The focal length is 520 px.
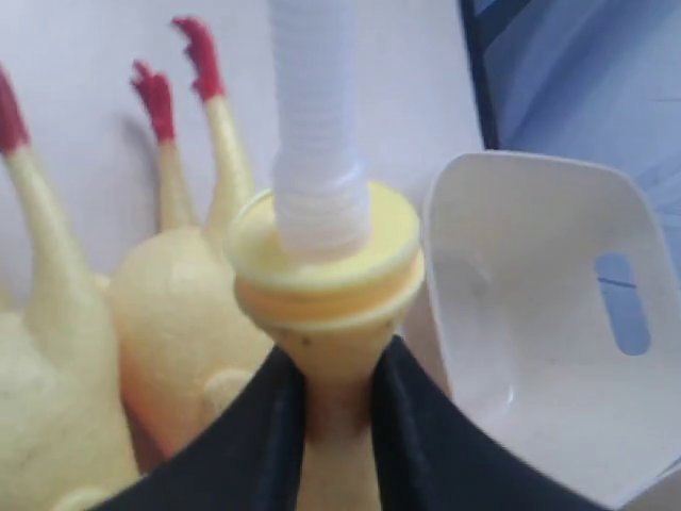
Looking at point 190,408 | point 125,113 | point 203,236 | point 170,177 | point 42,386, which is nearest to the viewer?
point 42,386

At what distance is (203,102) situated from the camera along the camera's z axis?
0.255m

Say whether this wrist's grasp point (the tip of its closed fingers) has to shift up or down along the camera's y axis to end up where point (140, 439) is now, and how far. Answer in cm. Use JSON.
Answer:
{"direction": "down", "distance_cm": 6.6}

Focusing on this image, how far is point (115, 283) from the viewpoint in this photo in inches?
8.54

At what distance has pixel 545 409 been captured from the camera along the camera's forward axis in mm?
417

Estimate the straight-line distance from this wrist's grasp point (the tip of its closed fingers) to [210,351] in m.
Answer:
0.110

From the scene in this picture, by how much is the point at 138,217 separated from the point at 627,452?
332mm

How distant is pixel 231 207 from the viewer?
0.239m

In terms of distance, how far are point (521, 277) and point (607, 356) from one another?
0.086 meters

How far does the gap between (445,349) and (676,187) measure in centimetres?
44.9

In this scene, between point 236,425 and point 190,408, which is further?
point 190,408

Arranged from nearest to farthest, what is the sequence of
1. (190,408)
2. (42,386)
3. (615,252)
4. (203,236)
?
(42,386), (190,408), (203,236), (615,252)

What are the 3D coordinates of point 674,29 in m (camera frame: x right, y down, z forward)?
(0.373, -0.227, 0.587)

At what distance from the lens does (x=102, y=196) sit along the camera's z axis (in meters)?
0.289

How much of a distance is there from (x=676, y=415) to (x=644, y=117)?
0.373m

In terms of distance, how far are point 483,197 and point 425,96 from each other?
7.40 inches

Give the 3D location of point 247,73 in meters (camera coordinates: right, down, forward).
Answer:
(-0.064, -0.112, 0.369)

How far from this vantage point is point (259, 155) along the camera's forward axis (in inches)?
14.05

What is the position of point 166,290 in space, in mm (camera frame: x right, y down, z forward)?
(-71, 24, 218)

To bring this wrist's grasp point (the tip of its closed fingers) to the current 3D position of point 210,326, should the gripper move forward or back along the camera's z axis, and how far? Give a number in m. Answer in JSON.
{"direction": "forward", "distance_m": 0.098}

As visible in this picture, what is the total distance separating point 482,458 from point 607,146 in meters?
0.643

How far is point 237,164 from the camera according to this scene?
246 millimetres

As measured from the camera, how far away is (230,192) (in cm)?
24.1

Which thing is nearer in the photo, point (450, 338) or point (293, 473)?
point (293, 473)

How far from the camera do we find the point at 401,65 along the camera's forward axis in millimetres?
474

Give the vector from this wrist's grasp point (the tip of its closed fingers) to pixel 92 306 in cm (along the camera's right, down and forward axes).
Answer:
(-9.1, -0.5, 7.6)

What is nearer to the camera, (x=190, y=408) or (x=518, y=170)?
(x=190, y=408)
